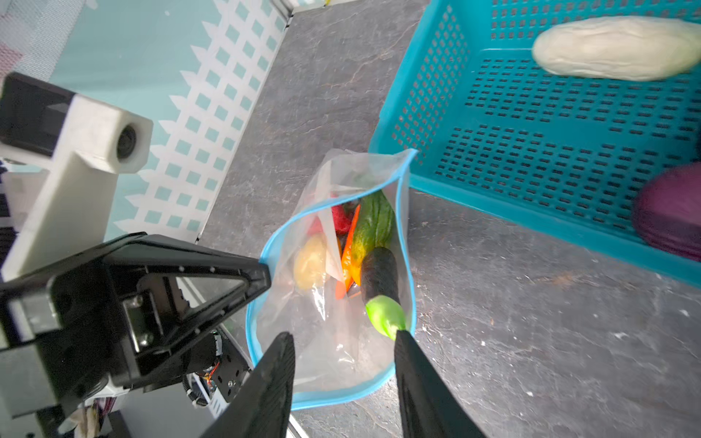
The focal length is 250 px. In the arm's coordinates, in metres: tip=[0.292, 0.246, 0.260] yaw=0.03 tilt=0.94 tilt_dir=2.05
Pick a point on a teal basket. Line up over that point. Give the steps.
Teal basket: at (544, 149)
Where the gripper would land: (449, 317)
Offset right in the image ≈ 0.129 m
Offset up in the image ≈ 0.169 m
Image right, in the arm's axes = (cos(yaw), sin(yaw)) = (cos(0.03), sin(0.03)) = (1.000, 0.030)
Image up, in the arm's axes = (-sin(yaw), cos(yaw)) = (-0.030, 1.000)
Move = offset right × image right + offset up × image up = 0.129 × (1.000, 0.030) + 0.169 × (-0.030, 1.000) = (0.124, 0.173) m
Target = tip + move = (0.292, 0.246) + (0.124, 0.173) = (0.416, 0.419) m
Distance to move = √(0.124² + 0.173²) = 0.213 m
Already lined up (within 0.02 m)? 0.213 ≥ 0.02, so no
